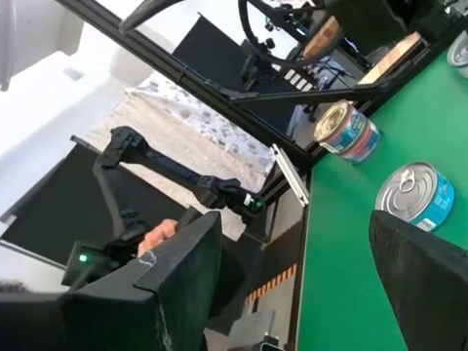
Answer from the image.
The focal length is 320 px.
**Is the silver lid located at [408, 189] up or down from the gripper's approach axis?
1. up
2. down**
2.

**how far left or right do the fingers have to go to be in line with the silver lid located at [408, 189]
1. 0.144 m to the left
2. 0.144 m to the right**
2.

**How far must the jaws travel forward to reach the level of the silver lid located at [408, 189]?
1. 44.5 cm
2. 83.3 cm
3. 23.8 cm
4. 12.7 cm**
3.

